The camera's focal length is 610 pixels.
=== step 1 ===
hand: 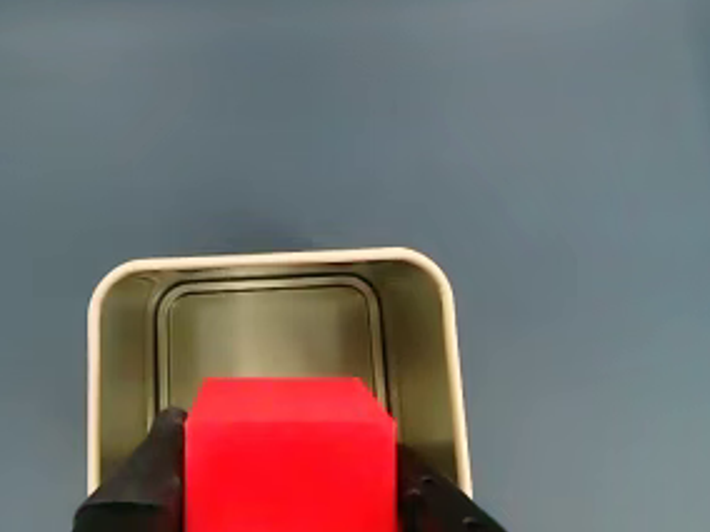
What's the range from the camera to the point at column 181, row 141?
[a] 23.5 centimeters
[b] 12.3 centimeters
a
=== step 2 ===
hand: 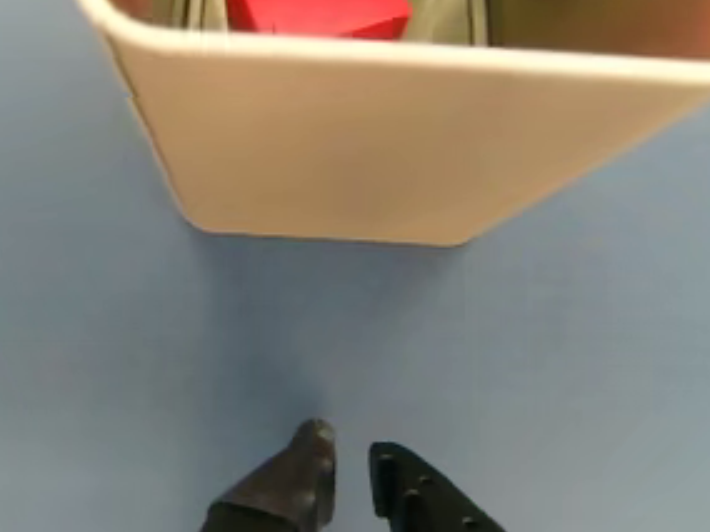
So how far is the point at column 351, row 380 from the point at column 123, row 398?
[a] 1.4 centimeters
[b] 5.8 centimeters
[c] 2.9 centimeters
b
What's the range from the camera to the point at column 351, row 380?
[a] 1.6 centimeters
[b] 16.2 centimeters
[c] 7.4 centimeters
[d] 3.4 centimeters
b
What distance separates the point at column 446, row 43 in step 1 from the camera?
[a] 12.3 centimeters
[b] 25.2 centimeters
b
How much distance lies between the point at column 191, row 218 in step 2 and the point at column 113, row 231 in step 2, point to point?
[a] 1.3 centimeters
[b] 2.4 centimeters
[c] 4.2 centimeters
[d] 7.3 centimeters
b
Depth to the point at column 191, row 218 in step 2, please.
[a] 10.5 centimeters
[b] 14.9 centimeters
b
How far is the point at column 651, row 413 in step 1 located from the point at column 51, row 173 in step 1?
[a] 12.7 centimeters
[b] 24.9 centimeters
b
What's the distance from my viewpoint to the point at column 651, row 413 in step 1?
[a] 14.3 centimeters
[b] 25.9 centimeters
b
